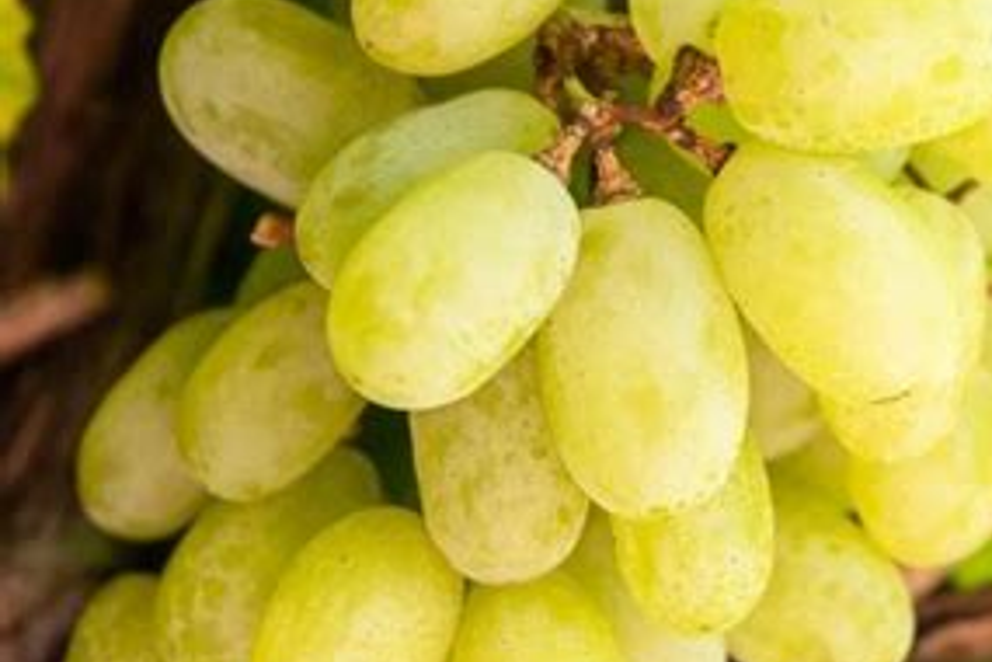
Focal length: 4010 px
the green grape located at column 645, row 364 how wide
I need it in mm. 16 mm
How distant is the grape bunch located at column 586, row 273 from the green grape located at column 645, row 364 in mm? 10 mm
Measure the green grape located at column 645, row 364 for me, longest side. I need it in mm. 25 mm
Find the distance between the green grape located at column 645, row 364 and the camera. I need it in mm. 324 mm
